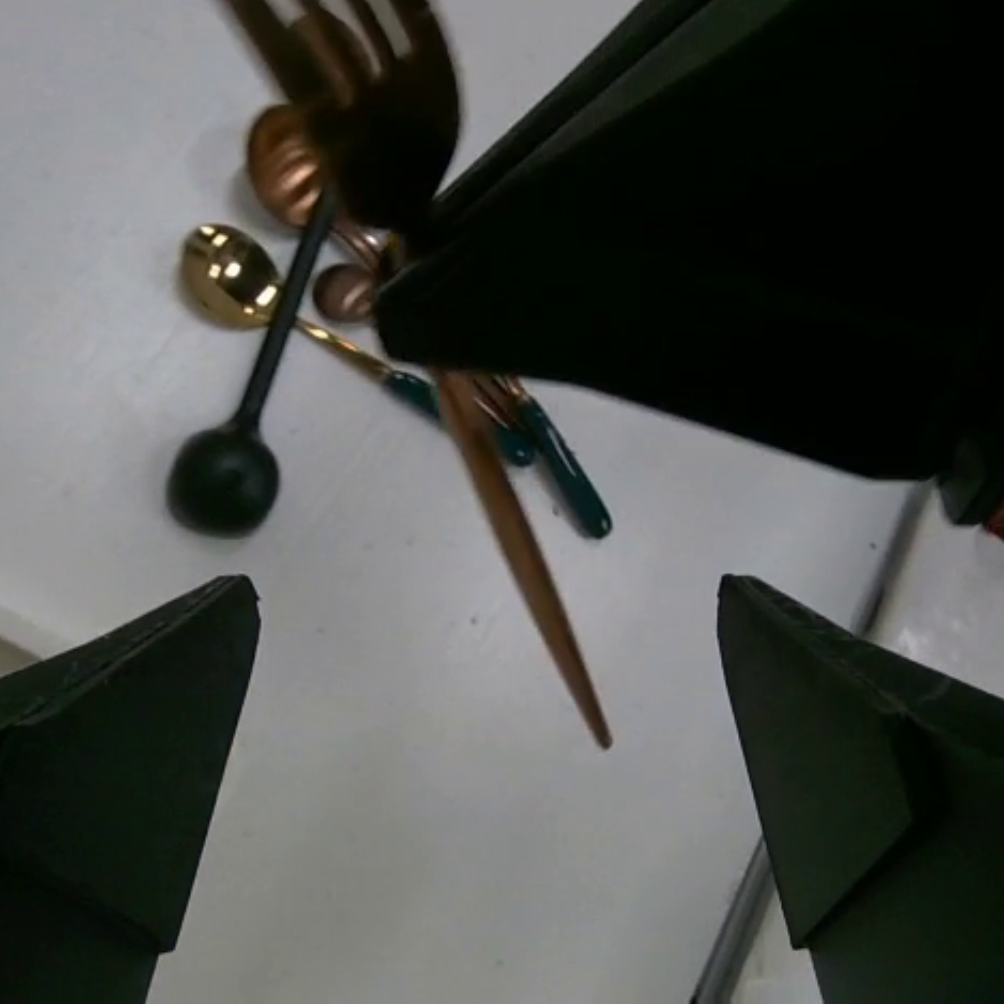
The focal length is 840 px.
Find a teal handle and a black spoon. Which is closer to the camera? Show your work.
Teal handle: at (576, 489), depth ≈ 42.0 cm
Black spoon: at (223, 478), depth ≈ 33.8 cm
Depths: 33.8 < 42.0
Closer to the camera: black spoon
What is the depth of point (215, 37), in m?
0.370
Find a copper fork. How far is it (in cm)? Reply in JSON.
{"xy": [382, 120], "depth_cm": 9.9}
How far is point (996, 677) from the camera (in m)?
0.558
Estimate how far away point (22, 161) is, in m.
0.334
